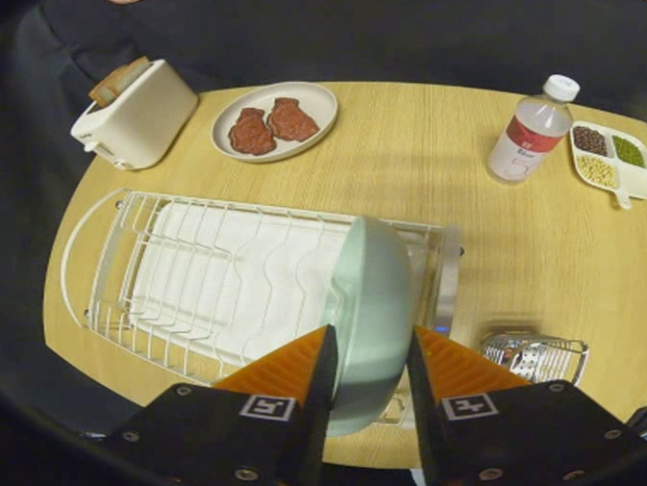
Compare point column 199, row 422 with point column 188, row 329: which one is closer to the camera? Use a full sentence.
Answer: Comparing how far point column 199, row 422 and point column 188, row 329 are from the camera, the nearer is point column 199, row 422.
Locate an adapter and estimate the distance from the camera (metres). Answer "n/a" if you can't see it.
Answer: n/a
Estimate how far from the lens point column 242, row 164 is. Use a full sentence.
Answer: Point column 242, row 164 lies at roughly 0.363m from the camera.
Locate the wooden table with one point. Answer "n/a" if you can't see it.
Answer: column 556, row 248
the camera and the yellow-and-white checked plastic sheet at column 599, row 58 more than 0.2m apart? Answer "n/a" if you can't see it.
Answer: n/a
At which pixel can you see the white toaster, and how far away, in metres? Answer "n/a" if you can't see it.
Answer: column 135, row 116, 0.308m
